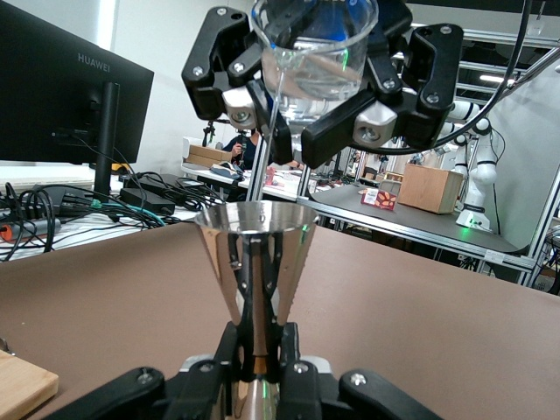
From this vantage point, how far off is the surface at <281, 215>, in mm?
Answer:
136
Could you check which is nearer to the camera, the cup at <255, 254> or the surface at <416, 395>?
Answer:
cup at <255, 254>
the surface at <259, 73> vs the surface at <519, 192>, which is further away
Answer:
surface at <519, 192>
